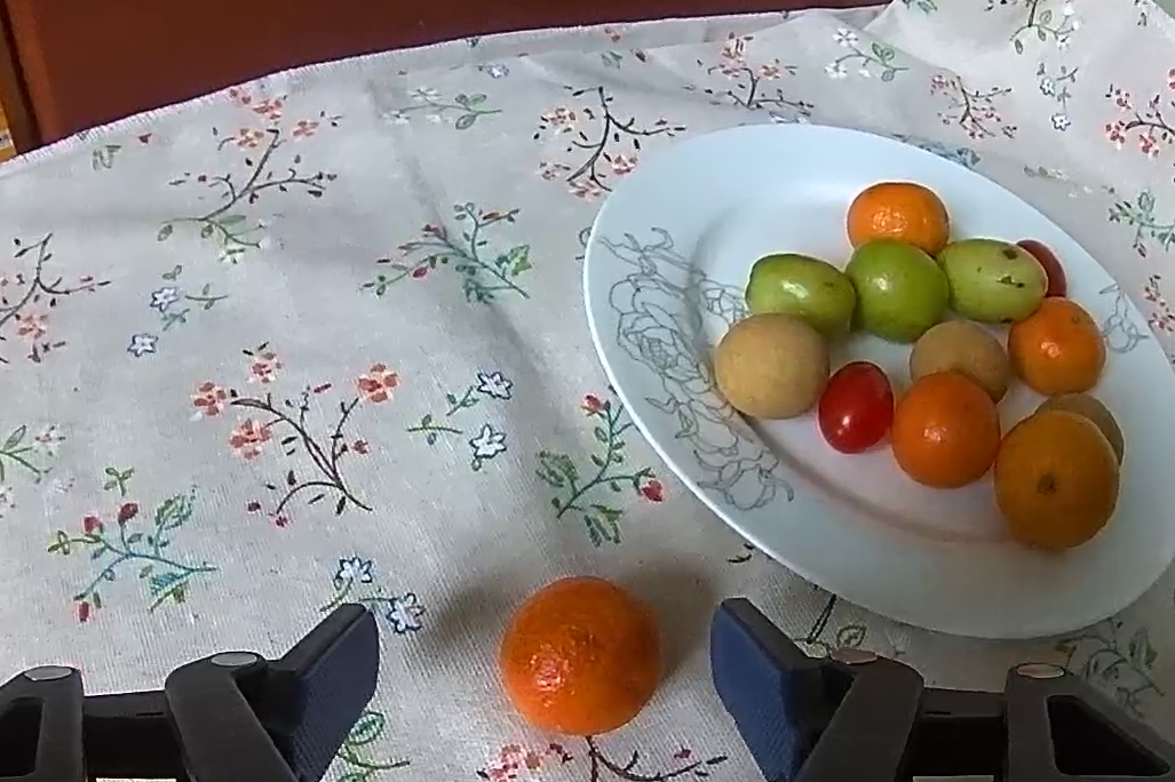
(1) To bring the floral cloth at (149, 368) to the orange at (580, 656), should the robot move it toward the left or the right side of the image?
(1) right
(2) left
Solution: 1
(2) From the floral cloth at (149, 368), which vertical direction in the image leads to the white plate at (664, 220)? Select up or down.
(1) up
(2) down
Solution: 1
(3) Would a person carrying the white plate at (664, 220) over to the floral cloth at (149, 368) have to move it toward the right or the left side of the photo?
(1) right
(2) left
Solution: 2
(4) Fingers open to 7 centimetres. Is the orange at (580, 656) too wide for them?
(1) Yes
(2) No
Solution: 2
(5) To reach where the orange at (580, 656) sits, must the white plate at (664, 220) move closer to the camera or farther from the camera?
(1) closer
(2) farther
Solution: 1
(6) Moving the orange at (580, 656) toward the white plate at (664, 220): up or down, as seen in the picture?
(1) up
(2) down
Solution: 1
